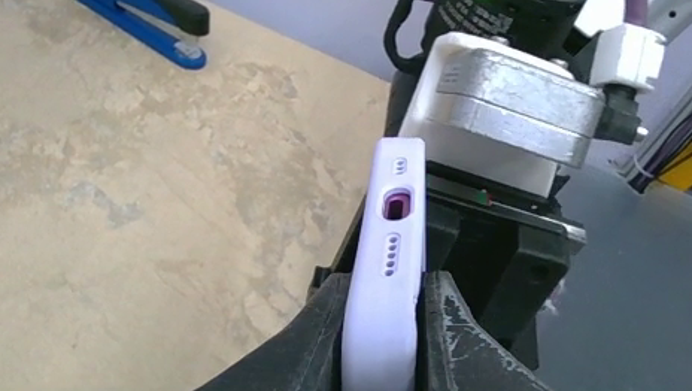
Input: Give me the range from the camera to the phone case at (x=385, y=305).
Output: Around 10.5 cm.
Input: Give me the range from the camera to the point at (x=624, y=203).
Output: Around 81.3 cm.
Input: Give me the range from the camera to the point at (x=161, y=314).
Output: Around 48.4 cm.
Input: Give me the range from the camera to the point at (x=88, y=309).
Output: Around 46.8 cm.
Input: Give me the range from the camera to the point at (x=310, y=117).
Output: Around 70.4 cm.
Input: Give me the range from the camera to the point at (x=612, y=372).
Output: Around 59.3 cm.
